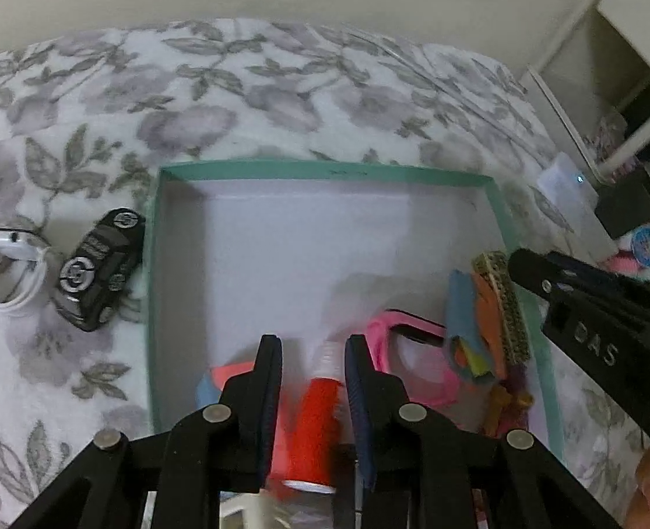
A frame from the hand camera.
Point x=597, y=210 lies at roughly 10.8 in from the camera.
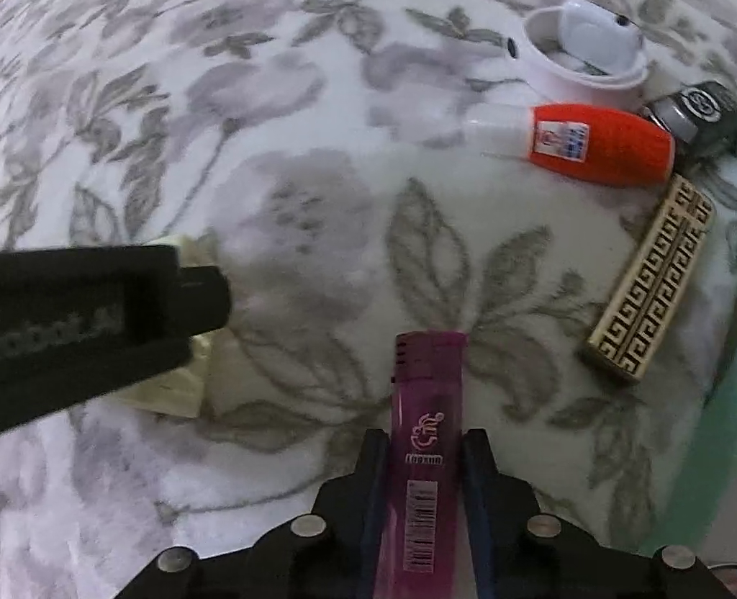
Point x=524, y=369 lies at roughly 5.1 in from the camera.
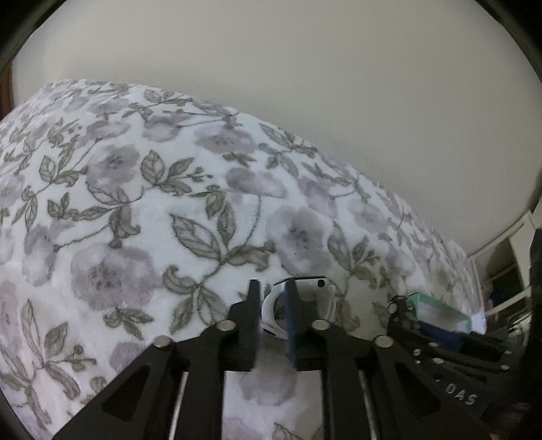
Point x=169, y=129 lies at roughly 8.4 in from the camera.
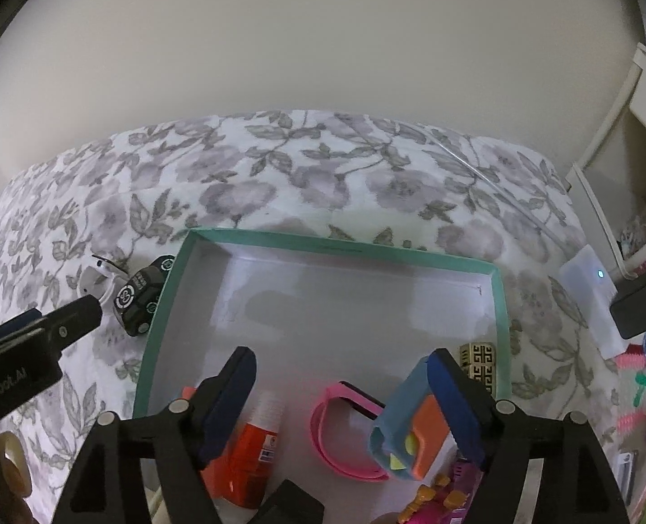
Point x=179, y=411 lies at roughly 2.6 in from the camera.
